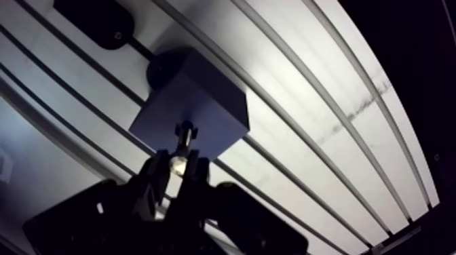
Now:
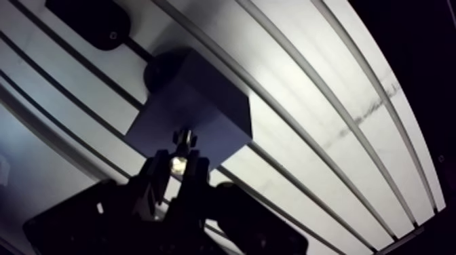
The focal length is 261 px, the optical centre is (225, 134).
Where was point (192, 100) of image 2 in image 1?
[193, 95]
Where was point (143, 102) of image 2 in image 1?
[145, 99]
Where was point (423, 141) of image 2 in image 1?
[415, 137]
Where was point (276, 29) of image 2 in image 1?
[272, 30]
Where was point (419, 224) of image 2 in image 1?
[413, 219]
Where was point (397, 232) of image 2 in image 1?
[392, 227]
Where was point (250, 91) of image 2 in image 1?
[247, 89]
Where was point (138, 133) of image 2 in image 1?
[141, 129]
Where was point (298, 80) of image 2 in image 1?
[292, 78]
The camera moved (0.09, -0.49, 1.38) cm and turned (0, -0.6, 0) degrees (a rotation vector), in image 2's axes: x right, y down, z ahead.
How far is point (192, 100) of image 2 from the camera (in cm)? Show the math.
Same point in image 1: (193, 95)
Lens distortion: small
With the camera's turn undone = (193, 95) rotated by (0, 0.6, 0) degrees = (196, 95)
Shift in y = 95 - 100 = -5 px, too small to triangulate
Depth by eye ≈ 18.2 cm
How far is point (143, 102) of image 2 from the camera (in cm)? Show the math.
Same point in image 1: (145, 99)
Lens distortion: small
With the camera's turn undone = (145, 99) rotated by (0, 0.6, 0) degrees = (148, 99)
Shift in x = 148 - 143 = 5 px, too small to triangulate
Depth by eye ≈ 26.3 cm
